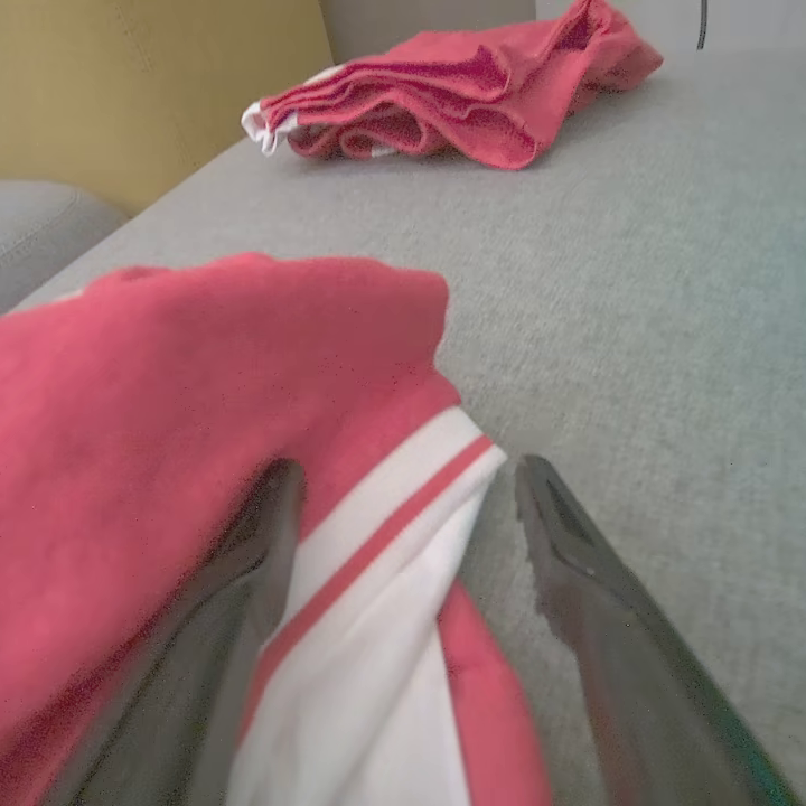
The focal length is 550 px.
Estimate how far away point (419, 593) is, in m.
0.100
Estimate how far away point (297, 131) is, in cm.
26.4
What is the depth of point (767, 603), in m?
0.108
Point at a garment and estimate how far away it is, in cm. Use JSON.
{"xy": [475, 91], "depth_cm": 22.5}
